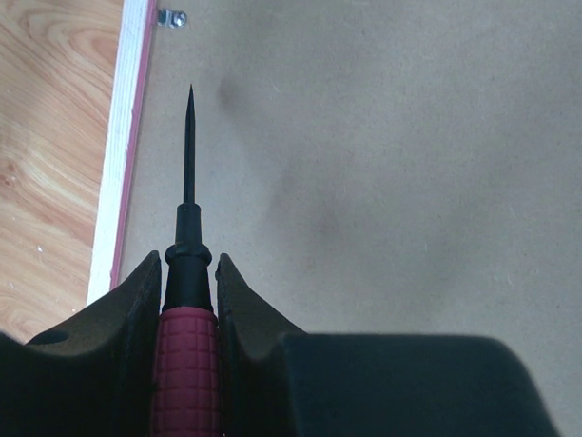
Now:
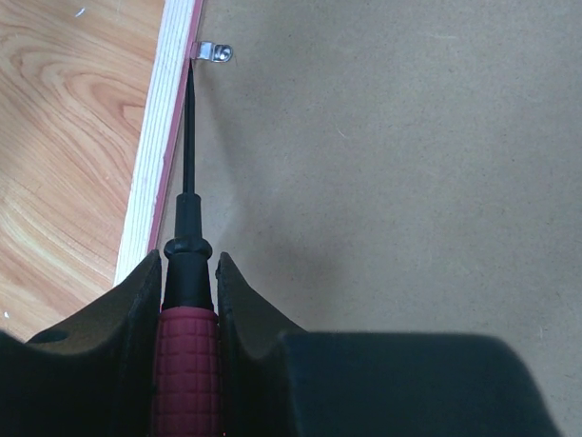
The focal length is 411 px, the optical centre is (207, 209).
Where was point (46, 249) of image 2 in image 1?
[67, 190]
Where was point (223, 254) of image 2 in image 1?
on the gripper
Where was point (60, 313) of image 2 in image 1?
[85, 244]
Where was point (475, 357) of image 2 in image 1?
on the gripper
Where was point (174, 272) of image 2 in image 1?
on the gripper
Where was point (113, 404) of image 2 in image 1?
on the gripper
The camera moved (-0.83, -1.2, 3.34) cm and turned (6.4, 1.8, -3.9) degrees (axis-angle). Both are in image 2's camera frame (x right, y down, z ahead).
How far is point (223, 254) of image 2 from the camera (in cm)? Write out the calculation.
In image 1: it moves with the camera, so can't triangulate
Estimated depth: about 14.6 cm
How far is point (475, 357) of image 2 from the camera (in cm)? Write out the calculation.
In image 1: it moves with the camera, so can't triangulate
Estimated depth: about 3.2 cm
